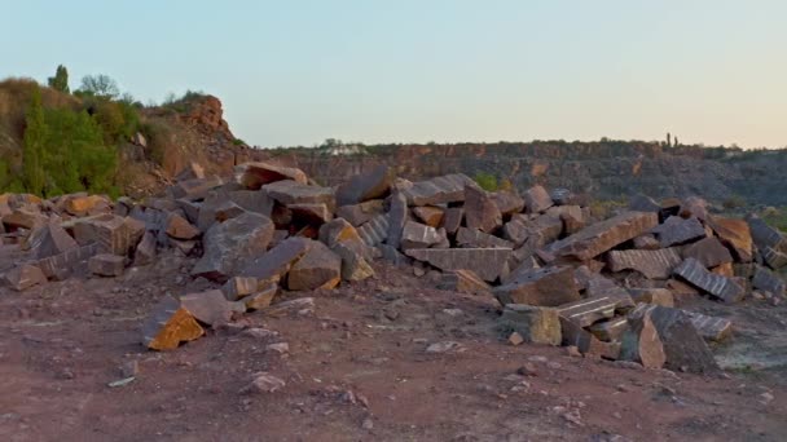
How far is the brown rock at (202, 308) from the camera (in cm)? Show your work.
Edges: (181, 306), (231, 306)
True size ≈ 37.4 cm
Apparent size = 231 − 181 = 50 px
Focal length ≈ 770 px
Distance from the camera = focal length × true size ÷ apparent size = 770 × 37.4 ÷ 50 = 576.0 cm
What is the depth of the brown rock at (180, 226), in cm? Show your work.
Edges: (167, 215), (198, 236)
True size ≈ 39.1 cm
Apparent size = √((198 − 167)² + (236 − 215)²) = 37 px
Distance from the camera = focal length × true size ÷ apparent size = 770 × 39.1 ÷ 37 = 813.7 cm
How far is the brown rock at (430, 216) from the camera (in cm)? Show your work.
Edges: (411, 209), (443, 219)
True size ≈ 36.6 cm
Apparent size = √((443 − 411)² + (219 − 209)²) = 34 px
Distance from the camera = focal length × true size ÷ apparent size = 770 × 36.6 ÷ 34 = 828.9 cm
